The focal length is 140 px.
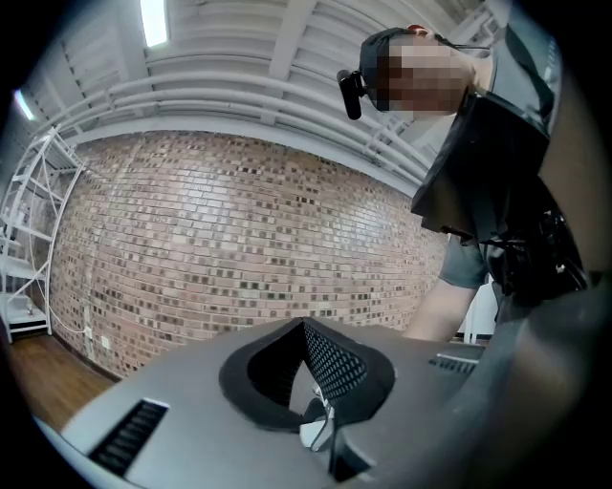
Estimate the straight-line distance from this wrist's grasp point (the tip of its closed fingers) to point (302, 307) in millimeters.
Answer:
944

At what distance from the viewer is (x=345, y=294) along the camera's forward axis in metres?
1.10

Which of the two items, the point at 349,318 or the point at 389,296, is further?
the point at 389,296

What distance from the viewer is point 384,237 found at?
150.3cm

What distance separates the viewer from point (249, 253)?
3.124 ft

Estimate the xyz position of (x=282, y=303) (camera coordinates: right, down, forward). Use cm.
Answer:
(-15.4, 42.6, 92.0)

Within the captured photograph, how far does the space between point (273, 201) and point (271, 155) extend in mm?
572

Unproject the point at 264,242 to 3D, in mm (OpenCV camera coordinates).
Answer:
(-295, 14, 1015)

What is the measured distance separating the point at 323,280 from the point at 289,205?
667 mm

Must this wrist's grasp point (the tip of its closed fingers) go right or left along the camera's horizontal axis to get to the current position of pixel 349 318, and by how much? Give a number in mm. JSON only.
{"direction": "right", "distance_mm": 344}

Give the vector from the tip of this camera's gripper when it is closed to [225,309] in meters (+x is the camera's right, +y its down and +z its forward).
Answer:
(-0.507, 0.382, 0.671)

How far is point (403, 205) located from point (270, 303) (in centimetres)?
220.0

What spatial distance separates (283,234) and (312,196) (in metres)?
0.48

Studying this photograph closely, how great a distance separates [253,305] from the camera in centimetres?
85.3

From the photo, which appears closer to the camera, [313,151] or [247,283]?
[247,283]

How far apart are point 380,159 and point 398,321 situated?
196.7 cm

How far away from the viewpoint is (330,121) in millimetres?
1208

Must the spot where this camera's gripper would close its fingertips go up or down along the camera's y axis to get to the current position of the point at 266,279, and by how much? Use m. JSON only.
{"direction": "down", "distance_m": 0.211}

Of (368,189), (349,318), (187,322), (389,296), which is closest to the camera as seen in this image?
(187,322)

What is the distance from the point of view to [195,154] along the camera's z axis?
1.03 meters

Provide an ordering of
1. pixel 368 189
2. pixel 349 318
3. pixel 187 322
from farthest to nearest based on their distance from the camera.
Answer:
1. pixel 368 189
2. pixel 349 318
3. pixel 187 322

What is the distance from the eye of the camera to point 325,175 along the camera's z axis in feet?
4.81

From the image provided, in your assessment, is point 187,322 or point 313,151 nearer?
point 187,322

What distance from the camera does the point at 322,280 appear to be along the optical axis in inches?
42.23

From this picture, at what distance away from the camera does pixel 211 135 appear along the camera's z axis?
3.798 feet

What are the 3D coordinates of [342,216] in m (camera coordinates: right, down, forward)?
(0.360, -0.231, 1.356)

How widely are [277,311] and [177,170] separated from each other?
4.659 ft
